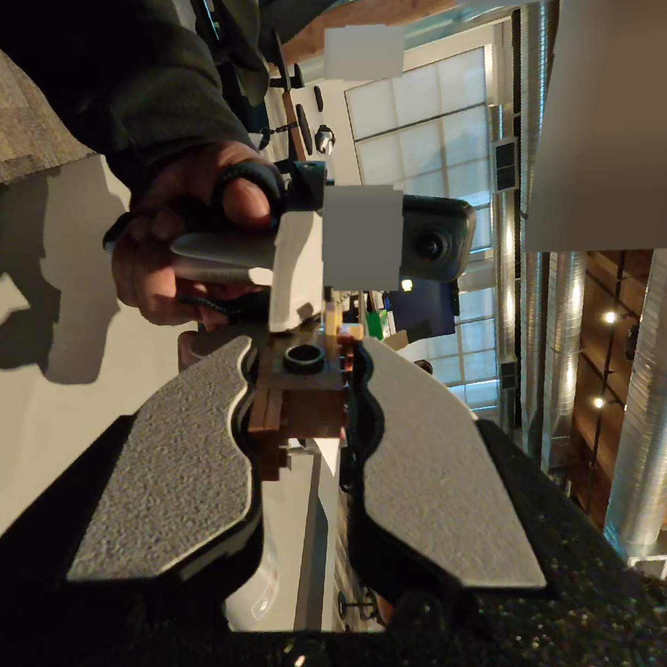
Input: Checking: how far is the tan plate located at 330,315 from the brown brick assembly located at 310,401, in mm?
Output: 39 mm.
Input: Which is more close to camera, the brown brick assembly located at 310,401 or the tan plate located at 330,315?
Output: The brown brick assembly.
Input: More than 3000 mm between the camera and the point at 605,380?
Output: Yes.
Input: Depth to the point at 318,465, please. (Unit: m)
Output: 0.809 m.
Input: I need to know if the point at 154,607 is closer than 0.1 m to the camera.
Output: Yes.
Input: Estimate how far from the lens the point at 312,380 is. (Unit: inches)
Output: 4.5 in.
